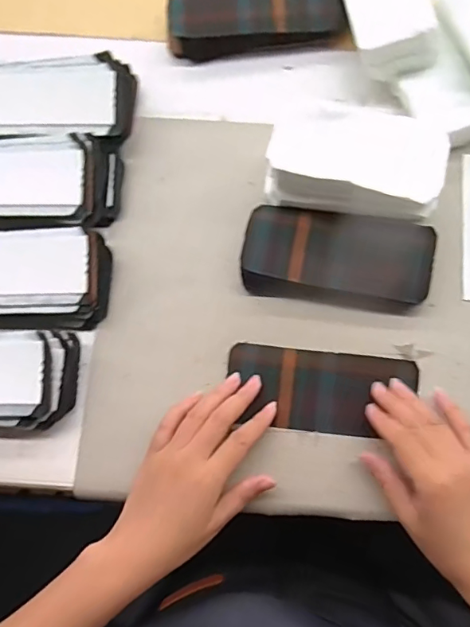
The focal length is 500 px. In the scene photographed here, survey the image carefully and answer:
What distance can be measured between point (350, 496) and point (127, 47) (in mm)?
496

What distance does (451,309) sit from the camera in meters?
0.43

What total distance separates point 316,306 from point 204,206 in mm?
141

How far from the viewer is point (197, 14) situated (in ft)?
1.75

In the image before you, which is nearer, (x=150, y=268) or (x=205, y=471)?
(x=205, y=471)

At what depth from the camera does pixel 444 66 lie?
1.584 feet

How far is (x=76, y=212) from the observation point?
0.49m

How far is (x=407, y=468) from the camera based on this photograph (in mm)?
352

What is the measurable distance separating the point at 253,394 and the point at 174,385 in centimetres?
7.1

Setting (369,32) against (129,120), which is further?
(129,120)

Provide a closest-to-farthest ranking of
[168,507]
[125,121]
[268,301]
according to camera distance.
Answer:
[168,507] → [268,301] → [125,121]

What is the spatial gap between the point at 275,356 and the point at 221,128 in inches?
9.34

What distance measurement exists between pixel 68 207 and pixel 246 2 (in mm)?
273

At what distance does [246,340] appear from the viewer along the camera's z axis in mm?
451

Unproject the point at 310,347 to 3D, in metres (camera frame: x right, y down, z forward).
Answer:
(0.068, 0.031, 0.438)

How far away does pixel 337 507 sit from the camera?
39.8 centimetres

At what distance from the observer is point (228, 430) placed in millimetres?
405

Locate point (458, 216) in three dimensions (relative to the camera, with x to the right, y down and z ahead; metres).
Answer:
(0.210, -0.089, 0.458)

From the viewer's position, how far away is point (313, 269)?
0.44 metres

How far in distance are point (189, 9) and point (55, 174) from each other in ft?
0.70

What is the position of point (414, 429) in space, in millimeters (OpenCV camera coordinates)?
(140, 91, 368)

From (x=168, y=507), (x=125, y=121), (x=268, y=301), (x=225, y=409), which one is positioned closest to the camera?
(x=168, y=507)
